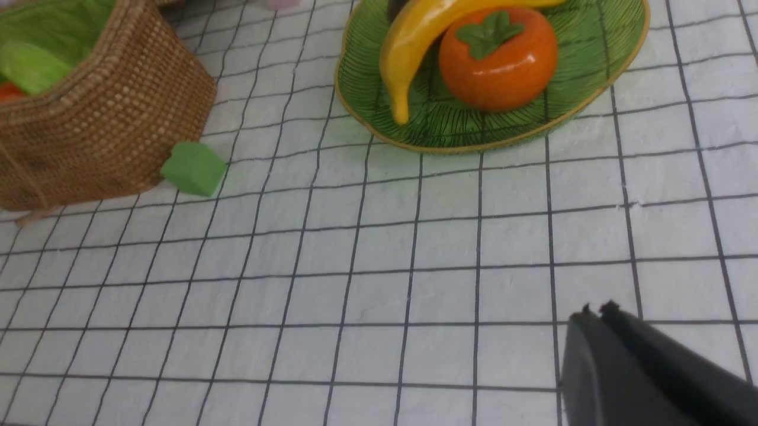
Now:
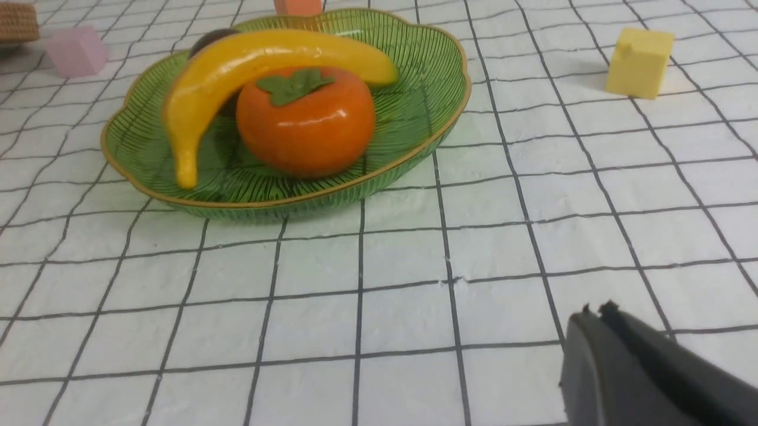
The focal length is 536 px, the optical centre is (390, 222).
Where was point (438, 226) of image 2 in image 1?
[615, 154]
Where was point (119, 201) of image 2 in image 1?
[351, 135]
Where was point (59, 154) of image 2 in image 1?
[293, 91]
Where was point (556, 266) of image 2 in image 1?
[722, 191]
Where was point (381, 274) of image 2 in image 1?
[566, 198]
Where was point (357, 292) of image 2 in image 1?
[547, 214]
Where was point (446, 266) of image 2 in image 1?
[623, 192]
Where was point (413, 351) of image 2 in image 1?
[595, 262]
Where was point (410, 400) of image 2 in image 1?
[594, 299]
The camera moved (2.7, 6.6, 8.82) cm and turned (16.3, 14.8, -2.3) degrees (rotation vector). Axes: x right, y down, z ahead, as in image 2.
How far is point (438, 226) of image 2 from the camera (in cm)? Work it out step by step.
Match in image 1: (615, 154)
Lens distortion: small
Corrected for the turn = (615, 154) rotated by (-16.3, -14.8, 2.3) degrees = (465, 314)
Parallax in y = 314 - 226 = 88 px
Pixels from centre = 314 - 222 = 92 px
Depth = (focal length * move down - pixels from centre * move ahead) / parallax = (536 * 6.6 - 92 * 8.82) / 88 = (3537.6 - 811.44) / 88 = 2726.16 / 88 = 31.0 cm
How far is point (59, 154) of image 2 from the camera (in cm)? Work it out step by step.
Match in image 1: (293, 91)
Lens distortion: small
Corrected for the turn = (293, 91) rotated by (-16.3, -14.8, 2.3) degrees = (147, 236)
Parallax in x = 147 - 59 = 88 px
Pixels from centre = 147 - 390 = -243 px
Depth = (focal length * move right - pixels from centre * move ahead) / parallax = (536 * 2.7 - (-243) * 8.82) / 88 = (1447.2 - (-2143.26)) / 88 = 3590.46 / 88 = 40.8 cm
